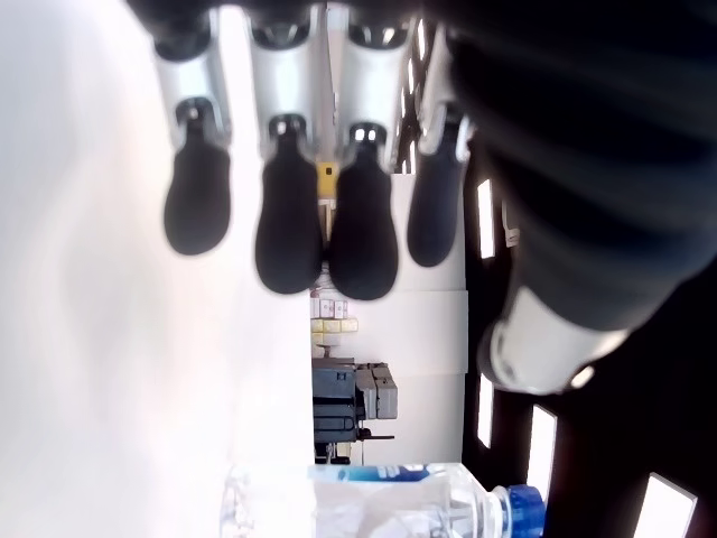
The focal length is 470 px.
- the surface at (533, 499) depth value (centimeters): 16.9
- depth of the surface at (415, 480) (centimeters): 16.7
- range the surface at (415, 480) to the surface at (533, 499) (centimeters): 5.5
